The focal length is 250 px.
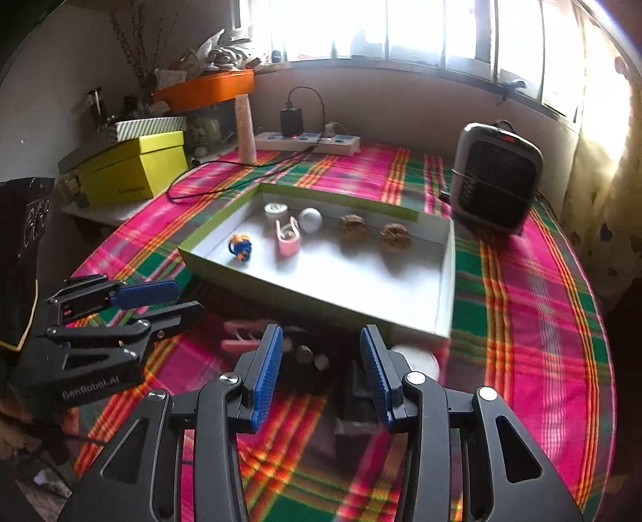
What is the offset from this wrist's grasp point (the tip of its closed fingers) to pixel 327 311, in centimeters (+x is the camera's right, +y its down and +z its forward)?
(0.5, -0.8, 3.9)

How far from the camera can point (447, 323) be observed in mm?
145

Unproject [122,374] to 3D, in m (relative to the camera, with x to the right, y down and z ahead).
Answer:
(-0.088, 0.048, 0.078)

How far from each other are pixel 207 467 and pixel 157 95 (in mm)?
782

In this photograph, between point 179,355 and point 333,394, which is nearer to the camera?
point 333,394

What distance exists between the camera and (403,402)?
71mm

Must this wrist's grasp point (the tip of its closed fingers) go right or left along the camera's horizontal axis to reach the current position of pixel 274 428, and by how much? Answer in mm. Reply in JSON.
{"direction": "left", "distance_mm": 30}

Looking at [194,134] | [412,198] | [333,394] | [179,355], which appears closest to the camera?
[333,394]

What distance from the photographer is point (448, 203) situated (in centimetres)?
31.9

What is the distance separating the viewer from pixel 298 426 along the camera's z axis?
13.6 centimetres

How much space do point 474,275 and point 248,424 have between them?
24.4cm

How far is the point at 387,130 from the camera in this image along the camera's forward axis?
53.5 cm

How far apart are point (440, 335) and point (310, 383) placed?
0.091 metres

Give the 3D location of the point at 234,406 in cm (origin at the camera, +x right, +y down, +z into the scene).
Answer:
(-2.7, 4.5, 6.8)

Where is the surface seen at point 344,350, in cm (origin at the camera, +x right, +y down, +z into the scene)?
(1.8, 6.0, 17.4)

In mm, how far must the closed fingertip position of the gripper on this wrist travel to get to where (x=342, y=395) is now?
51

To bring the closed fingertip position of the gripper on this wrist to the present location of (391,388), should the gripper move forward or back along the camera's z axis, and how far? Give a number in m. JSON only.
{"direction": "back", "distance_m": 0.057}

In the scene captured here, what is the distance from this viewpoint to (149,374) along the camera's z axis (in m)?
0.157

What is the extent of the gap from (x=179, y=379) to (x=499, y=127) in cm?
45.8

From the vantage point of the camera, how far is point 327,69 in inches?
18.88

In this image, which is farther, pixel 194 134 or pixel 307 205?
pixel 194 134

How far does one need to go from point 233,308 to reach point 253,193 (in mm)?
160

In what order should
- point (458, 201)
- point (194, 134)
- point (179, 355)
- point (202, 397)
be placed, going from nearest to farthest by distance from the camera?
point (202, 397), point (179, 355), point (458, 201), point (194, 134)

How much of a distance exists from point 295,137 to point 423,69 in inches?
14.25

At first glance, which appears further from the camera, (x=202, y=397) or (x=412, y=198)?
(x=412, y=198)

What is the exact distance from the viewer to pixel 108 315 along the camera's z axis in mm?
198

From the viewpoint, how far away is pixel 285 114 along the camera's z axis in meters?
0.465
